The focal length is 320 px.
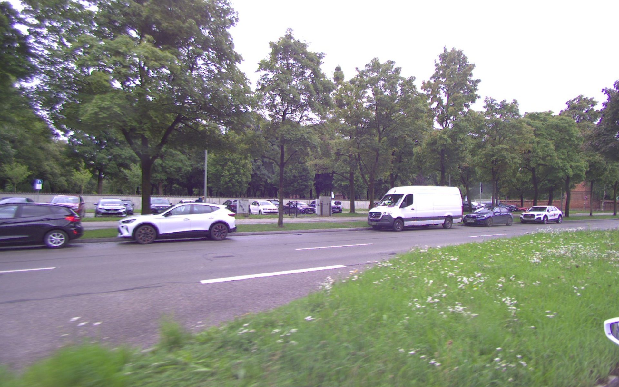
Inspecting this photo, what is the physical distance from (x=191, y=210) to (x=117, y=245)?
284 cm

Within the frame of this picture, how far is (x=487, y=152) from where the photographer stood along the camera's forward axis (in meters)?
27.7

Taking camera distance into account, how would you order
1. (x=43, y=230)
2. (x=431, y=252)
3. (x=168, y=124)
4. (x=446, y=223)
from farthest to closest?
(x=446, y=223) → (x=168, y=124) → (x=43, y=230) → (x=431, y=252)

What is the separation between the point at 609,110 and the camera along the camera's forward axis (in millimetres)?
15041

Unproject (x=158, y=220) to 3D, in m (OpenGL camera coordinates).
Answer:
(-5.72, -0.86, -11.82)

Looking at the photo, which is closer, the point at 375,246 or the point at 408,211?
the point at 375,246

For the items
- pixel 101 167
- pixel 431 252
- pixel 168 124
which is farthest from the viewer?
pixel 101 167

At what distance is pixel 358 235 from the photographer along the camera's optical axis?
14218 mm

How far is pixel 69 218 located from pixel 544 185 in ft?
180

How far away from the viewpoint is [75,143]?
4465 cm

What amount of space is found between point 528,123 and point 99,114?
3395cm

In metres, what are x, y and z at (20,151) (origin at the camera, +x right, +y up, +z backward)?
(-45.42, 6.66, -49.49)

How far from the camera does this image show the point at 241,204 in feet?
80.7

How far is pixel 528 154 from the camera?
29.7 meters

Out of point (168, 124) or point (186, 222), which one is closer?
point (186, 222)

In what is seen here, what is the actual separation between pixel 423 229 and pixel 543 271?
41.5 feet

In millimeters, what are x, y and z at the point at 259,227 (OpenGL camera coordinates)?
(-2705, -1568, -16450)

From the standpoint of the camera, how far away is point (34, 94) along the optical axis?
1144cm

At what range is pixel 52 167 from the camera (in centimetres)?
7589

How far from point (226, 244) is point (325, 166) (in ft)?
59.7

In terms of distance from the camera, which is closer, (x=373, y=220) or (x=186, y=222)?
(x=186, y=222)

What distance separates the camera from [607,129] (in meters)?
15.5

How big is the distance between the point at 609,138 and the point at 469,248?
1326 centimetres
